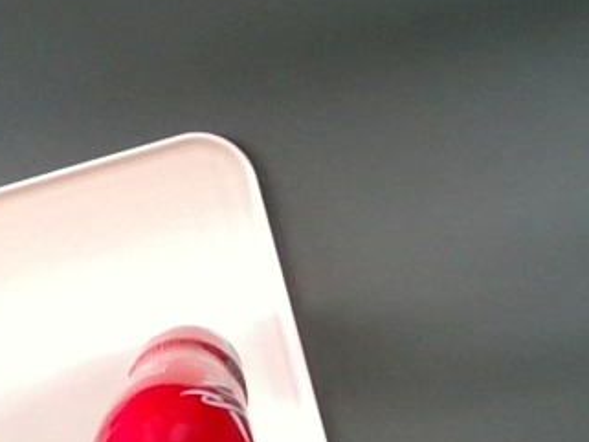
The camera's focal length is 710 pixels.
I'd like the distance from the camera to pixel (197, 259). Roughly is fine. 393mm
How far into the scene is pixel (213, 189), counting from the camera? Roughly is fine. 393mm
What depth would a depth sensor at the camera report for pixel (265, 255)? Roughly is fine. 396mm
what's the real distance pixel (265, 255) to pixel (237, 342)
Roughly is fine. 51mm
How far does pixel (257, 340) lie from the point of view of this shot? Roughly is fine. 397mm
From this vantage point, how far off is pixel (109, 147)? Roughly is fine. 388mm
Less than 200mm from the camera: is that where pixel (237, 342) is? no
